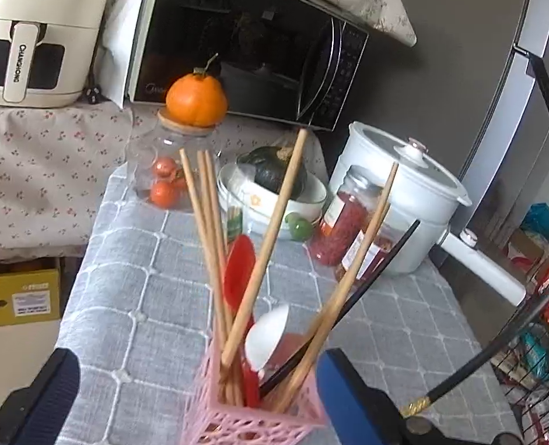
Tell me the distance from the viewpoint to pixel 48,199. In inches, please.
20.2 inches

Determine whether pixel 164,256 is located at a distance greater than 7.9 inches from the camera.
yes

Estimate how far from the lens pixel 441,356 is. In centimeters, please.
44.8 centimeters

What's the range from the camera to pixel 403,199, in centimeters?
49.7 centimeters

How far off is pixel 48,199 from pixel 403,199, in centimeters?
56.1 centimeters

